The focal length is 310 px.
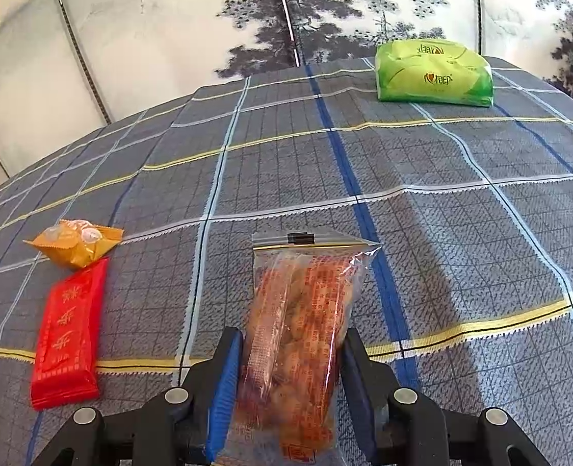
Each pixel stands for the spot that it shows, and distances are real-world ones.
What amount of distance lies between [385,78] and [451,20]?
0.528 metres

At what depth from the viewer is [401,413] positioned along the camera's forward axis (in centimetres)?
6.4

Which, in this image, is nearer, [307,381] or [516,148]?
[307,381]

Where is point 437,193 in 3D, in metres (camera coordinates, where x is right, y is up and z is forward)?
(0.101, 0.028, 0.193)

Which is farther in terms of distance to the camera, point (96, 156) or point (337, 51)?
point (337, 51)

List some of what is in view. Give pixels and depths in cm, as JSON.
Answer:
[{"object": "plaid bench", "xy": [492, 236], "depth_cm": 15.7}, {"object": "red packet", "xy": [69, 338], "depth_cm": 14.9}]

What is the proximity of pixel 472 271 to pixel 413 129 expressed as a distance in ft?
0.548

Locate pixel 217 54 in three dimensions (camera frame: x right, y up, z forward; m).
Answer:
(-0.150, 0.394, 0.602)

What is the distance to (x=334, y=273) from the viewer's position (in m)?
0.108

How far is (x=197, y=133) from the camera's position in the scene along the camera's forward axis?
1.159 ft

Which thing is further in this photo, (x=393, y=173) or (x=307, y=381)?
(x=393, y=173)

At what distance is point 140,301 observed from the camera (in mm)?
176

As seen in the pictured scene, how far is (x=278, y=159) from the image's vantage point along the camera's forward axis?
0.263m

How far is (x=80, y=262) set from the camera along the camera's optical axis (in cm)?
19.8

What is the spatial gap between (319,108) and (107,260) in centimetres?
26.4

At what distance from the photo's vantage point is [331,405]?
88 millimetres

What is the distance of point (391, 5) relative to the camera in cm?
53.6

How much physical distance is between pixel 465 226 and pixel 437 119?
0.156m
